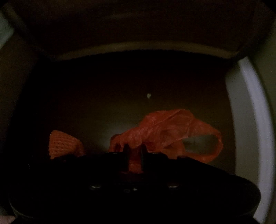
> What is the direct line distance between pixel [131, 32] and pixel [94, 132] (millimetres)? Tell me briefly.
approx 247 mm
> How far back from the lens is pixel [131, 32] (millimetres)? Answer in a sentence.
The camera is 213 mm from pixel [131, 32].
> Please report the distance between the lens and pixel [215, 106]. [millimetres] Tell me briefly.
Somewhere near 287 mm.
> Which object has the greater depth, pixel [191, 42] or pixel [196, 30]? Answer in a sentence.
Pixel [191, 42] is deeper.
